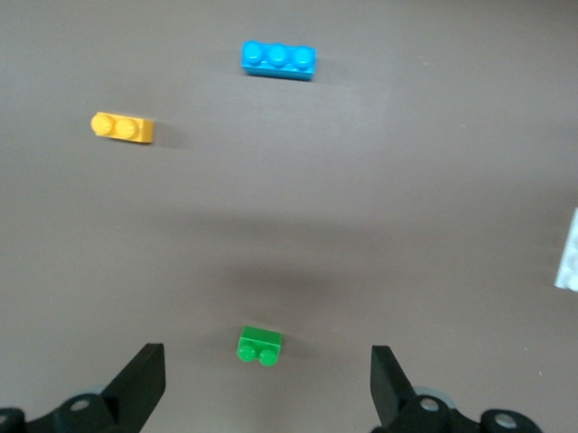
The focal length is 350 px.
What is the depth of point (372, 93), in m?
0.50
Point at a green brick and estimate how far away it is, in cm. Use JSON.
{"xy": [259, 345], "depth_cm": 52.5}
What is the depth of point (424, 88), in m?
0.49
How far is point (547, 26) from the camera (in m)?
0.48
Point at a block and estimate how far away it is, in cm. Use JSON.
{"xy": [280, 60], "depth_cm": 43.9}
